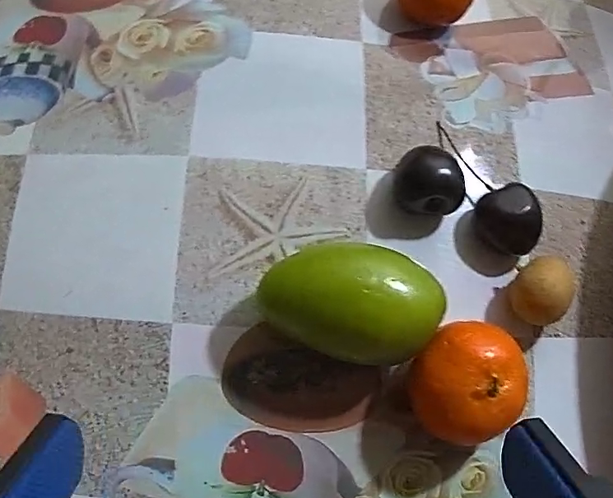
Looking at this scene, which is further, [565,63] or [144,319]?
[565,63]

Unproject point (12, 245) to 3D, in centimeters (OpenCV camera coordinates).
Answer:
(-10.9, -0.2, 16.6)

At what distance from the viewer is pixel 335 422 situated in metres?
0.162

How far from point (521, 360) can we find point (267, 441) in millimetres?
86

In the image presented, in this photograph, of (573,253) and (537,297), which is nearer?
(537,297)

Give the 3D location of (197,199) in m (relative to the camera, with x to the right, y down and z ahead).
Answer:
(-0.039, -0.018, 0.179)

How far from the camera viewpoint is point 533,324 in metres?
0.171

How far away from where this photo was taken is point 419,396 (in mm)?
147

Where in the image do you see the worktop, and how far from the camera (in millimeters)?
(108,202), 175 millimeters

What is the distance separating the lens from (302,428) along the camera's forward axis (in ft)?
0.526

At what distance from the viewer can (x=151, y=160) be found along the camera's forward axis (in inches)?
7.13

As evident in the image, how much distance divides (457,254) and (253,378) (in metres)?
0.088

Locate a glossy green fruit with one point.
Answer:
(350, 302)

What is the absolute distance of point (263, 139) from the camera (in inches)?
7.41

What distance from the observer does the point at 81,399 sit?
0.154 meters

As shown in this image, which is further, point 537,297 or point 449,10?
point 449,10

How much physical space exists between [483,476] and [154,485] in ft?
0.379

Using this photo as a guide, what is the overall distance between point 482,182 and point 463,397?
0.089m

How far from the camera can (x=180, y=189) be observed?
0.587 feet
